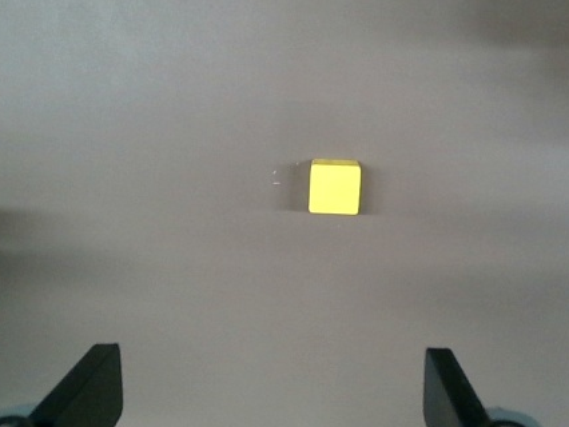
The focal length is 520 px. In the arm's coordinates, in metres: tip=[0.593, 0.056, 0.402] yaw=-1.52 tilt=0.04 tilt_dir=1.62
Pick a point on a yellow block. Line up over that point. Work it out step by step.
Yellow block: at (337, 178)
Where the gripper would land: (311, 191)
Offset right in the image ≈ 0.026 m
Offset up in the image ≈ 0.013 m
Image right, in the arm's axes = (cos(yaw), sin(yaw)) = (cos(-1.52), sin(-1.52)) = (0.051, -0.999)
Image up, in the arm's axes = (-sin(yaw), cos(yaw)) = (0.999, 0.051)
Move = offset right × image right + offset up × image up = 0.026 × (0.051, -0.999) + 0.013 × (0.999, 0.051) = (0.014, -0.025) m
Goal = tip + move = (0.593, 0.056) + (0.014, -0.025) = (0.607, 0.031) m
Length of the move = √(0.014² + (-0.025)²) = 0.029 m
Lined up before the move (within 0.02 m)? 0.029 ≥ 0.02, so no
